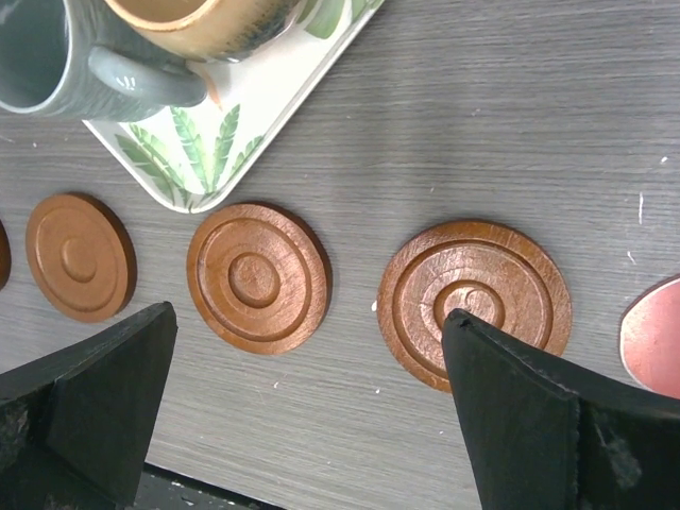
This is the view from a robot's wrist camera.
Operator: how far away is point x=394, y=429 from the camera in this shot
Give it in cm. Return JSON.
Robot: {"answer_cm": 32.2}
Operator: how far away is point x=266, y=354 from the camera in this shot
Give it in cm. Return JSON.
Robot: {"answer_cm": 32.8}
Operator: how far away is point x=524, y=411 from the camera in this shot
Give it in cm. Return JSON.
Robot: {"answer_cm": 9.2}
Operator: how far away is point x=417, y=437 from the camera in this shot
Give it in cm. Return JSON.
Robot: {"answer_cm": 31.7}
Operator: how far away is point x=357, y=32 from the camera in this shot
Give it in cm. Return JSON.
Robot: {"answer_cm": 24.9}
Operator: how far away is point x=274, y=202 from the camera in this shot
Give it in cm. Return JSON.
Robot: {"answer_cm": 30.7}
